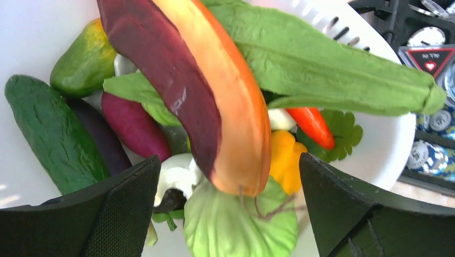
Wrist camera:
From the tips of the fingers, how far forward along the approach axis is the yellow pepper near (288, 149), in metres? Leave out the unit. 0.066
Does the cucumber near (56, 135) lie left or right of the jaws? left
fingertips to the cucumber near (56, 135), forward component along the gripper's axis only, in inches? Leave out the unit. 1.7
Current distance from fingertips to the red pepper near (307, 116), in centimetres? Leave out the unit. 12.8
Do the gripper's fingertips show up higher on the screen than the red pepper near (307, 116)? no
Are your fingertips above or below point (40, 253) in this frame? above
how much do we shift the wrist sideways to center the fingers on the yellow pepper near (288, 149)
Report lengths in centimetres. 6.3 to the right
